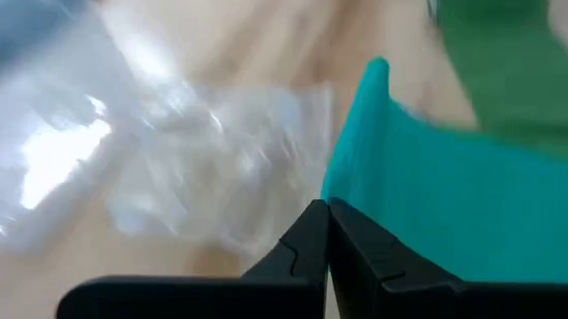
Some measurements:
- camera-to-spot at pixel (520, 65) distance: 11 inches
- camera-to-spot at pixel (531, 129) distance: 10 inches
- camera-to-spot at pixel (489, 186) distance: 9 inches
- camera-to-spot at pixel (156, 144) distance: 12 inches
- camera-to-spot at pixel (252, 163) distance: 11 inches
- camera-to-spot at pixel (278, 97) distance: 12 inches
